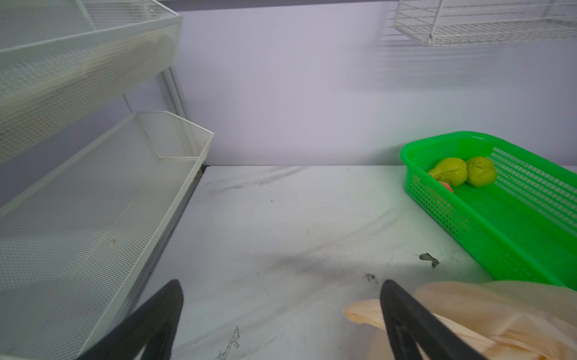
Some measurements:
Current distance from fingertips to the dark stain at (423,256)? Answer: 40.3 centimeters
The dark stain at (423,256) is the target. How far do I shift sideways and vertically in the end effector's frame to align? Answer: right: 26.9 centimeters, down: 21.0 centimeters
